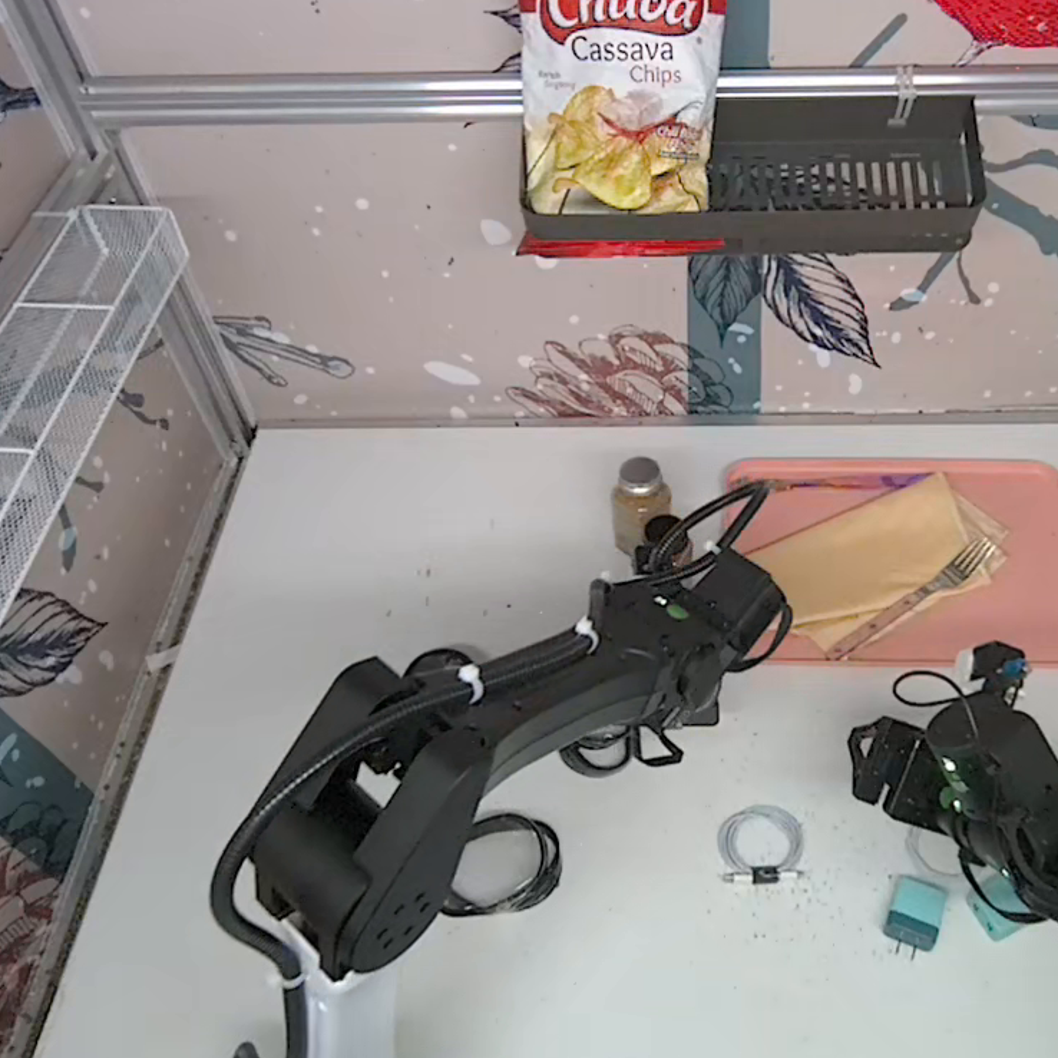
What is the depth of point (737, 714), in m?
0.996
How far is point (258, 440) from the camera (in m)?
1.233
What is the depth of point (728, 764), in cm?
96.0
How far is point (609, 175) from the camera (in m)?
0.876
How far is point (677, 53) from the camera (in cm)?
84.5
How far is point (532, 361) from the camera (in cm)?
121.2
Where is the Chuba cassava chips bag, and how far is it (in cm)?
(620, 40), 83.9 cm
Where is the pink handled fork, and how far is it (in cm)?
(981, 554), 107.6 cm
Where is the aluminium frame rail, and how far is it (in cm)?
(109, 98), 93.1 cm
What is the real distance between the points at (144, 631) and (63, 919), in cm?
29.3
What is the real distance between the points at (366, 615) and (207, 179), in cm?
46.0
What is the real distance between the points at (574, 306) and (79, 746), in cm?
65.4
